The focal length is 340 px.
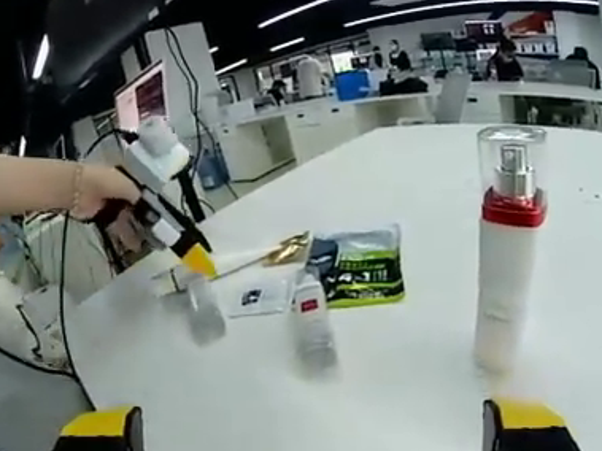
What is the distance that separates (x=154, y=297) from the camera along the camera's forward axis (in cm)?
44.7

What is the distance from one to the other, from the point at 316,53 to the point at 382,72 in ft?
10.041

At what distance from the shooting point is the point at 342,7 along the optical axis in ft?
16.712

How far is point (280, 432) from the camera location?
0.683 ft

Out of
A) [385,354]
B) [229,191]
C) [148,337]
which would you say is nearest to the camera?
[385,354]

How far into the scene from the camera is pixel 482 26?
3.852m

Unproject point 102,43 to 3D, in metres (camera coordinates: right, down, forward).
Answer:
(-0.457, -0.435, 0.596)

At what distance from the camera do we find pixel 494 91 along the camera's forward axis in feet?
6.476

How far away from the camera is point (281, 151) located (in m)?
4.054

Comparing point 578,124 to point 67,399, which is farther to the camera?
point 578,124

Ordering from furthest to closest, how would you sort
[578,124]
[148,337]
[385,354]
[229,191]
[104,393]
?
[229,191], [578,124], [148,337], [104,393], [385,354]

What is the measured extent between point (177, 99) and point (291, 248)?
14.675 feet

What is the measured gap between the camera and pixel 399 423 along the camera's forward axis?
0.190 metres

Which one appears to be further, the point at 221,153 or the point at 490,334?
the point at 221,153

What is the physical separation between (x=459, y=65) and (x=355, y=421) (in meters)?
5.971

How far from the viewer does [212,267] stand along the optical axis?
37.0 cm

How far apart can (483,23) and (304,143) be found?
359.2cm

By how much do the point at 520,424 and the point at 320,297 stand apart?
238mm

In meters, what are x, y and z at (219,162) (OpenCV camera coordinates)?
(-0.998, -0.787, 4.034)

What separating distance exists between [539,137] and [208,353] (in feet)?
1.075

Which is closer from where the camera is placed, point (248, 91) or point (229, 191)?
point (229, 191)

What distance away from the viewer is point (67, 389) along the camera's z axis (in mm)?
281

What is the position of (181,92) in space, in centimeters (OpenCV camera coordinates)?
(-165.8, -188.5, 424.7)
